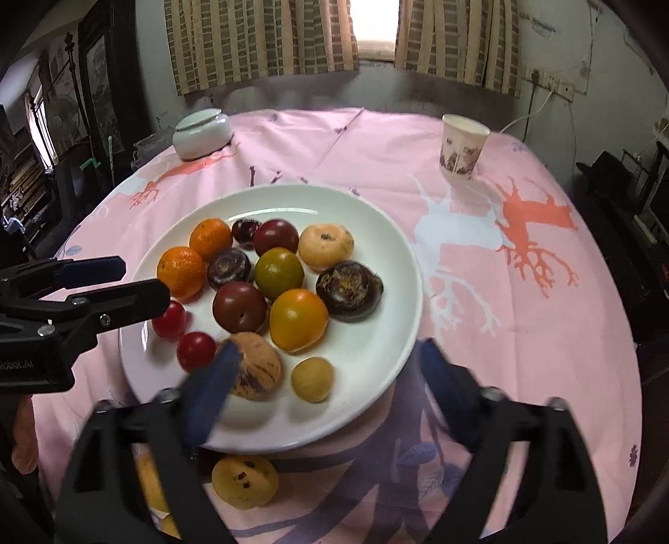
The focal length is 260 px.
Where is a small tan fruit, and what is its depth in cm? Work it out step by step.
Position in the image: (313, 378)
Endpoints: (290, 379), (335, 379)
Size in the image = 335 − 290 = 45 px
True size ≈ 2.7 cm
Depth = focal length × true size ÷ size in the image = 260 × 2.7 ÷ 45 = 15.6 cm
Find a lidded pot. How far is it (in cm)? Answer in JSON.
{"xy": [202, 134], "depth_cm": 41.7}
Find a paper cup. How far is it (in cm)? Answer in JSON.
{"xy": [462, 146], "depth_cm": 28.6}
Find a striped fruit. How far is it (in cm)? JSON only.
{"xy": [255, 364], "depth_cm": 13.7}
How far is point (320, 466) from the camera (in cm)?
12.5
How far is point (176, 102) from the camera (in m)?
1.03
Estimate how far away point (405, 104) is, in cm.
84.8
